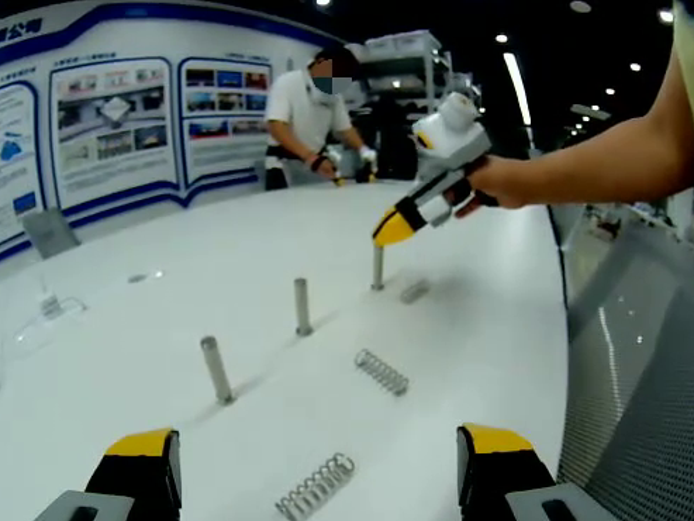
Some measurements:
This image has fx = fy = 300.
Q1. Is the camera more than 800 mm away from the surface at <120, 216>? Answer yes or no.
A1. yes

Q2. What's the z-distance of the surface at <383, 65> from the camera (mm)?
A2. around 2300 mm

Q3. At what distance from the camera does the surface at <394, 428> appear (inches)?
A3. around 7.2 in

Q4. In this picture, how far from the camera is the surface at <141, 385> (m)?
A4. around 0.202 m

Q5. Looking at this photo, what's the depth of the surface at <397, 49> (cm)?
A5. around 205.9 cm

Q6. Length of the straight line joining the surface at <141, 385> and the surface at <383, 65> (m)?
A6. around 2.884 m

